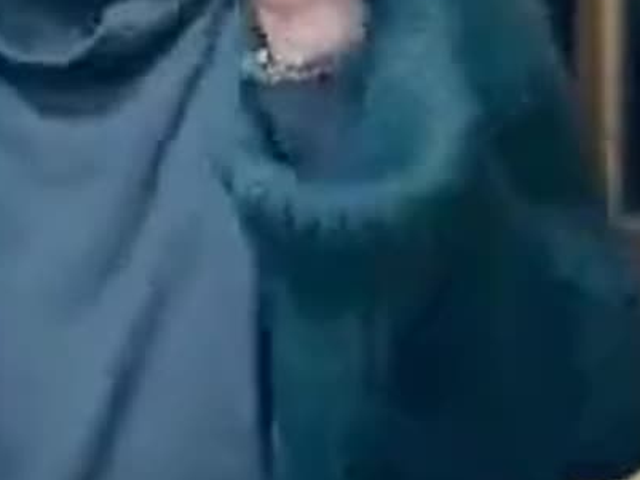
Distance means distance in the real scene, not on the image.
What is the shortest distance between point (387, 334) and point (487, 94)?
0.09m

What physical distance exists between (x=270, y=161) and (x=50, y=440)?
144mm

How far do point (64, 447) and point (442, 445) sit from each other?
130 mm

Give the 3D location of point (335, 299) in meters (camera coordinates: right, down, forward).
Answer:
(0.01, 0.02, 0.92)

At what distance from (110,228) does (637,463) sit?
7.9 inches

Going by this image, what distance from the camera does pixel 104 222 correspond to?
3.20 ft

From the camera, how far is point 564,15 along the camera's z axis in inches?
39.6

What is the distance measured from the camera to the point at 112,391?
38.4 inches

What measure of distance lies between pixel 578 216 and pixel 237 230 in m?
0.12

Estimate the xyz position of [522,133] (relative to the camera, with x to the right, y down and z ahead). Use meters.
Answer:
(0.07, -0.04, 0.98)

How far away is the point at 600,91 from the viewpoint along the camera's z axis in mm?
1002

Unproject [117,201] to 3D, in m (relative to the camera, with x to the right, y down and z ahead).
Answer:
(-0.07, -0.01, 0.98)

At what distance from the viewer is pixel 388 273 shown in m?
0.91

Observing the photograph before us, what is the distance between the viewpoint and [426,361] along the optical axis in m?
0.96

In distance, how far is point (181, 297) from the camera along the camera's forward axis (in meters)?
0.97

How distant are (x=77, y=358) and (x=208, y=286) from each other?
2.0 inches

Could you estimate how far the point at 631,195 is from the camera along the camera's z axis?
39.6 inches

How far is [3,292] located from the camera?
3.21 feet
